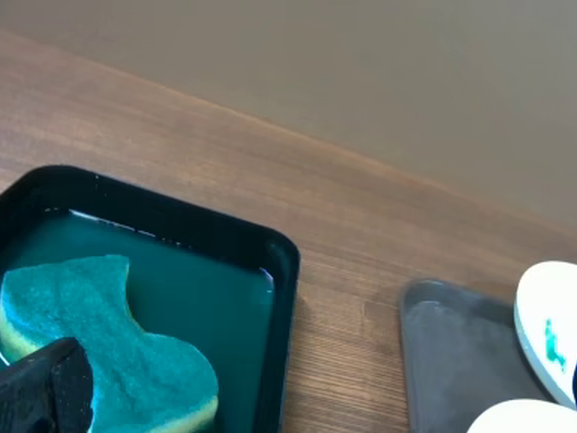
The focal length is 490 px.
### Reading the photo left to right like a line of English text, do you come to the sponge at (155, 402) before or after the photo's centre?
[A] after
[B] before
B

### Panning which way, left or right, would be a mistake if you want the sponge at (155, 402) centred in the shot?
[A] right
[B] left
A

